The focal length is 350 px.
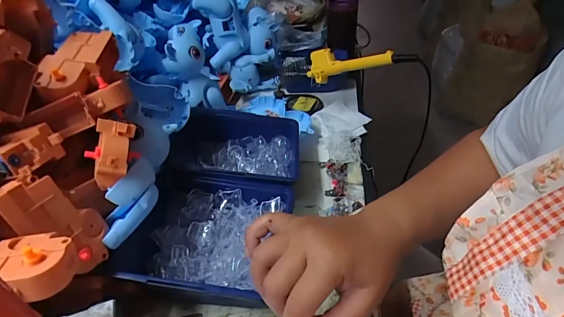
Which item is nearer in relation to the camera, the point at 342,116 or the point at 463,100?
the point at 342,116

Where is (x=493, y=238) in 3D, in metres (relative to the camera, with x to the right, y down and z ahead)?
(0.131, 0.050, 0.217)

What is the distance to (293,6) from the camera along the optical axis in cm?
81.8

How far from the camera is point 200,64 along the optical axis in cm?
53.7

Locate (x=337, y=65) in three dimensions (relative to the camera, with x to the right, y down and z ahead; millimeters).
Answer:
(85, -142, 532)

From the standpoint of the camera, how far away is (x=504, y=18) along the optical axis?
1.469 meters

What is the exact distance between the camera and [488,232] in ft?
0.722

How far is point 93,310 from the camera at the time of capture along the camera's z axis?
28.3cm

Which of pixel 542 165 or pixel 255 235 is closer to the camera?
pixel 542 165

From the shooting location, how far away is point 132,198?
1.048 feet

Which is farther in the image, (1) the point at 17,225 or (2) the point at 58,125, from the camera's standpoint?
(2) the point at 58,125

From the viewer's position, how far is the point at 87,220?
0.302m

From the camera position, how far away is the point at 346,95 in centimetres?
67.8

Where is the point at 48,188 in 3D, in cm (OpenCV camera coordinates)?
(-18.5, 2.3, 27.6)

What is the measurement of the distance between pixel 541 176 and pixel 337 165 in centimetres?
31.3

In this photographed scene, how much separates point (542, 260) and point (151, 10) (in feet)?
2.163

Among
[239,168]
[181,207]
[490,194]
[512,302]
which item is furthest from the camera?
[239,168]

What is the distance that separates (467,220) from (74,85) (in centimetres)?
34.9

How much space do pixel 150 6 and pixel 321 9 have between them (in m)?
0.371

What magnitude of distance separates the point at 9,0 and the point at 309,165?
15.39 inches

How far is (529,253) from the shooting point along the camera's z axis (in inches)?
7.68

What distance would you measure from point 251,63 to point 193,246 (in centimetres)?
41.2

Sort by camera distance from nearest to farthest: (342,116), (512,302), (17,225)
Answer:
(512,302)
(17,225)
(342,116)
